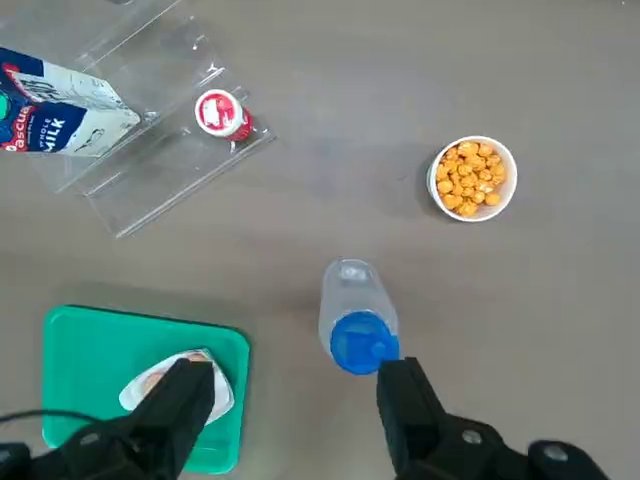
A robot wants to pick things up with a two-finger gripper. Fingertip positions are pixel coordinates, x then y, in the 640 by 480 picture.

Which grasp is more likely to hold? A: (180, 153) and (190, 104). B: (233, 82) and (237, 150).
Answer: B

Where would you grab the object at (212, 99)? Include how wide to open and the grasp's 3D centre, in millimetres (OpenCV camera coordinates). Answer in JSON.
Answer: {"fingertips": [[212, 142], [238, 91]], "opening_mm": 74, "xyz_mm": [-128, -166, 503]}

